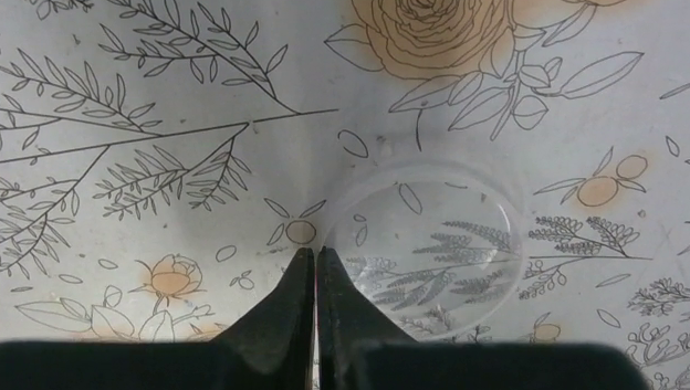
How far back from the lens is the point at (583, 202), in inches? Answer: Depth: 5.8 inches.
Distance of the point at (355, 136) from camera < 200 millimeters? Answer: Yes
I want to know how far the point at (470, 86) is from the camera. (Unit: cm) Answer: Its depth is about 12.6 centimeters.
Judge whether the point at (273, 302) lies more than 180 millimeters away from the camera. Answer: No
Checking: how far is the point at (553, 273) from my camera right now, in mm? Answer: Close to 161 millimeters.
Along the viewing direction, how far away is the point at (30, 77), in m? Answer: Close to 0.119 meters.
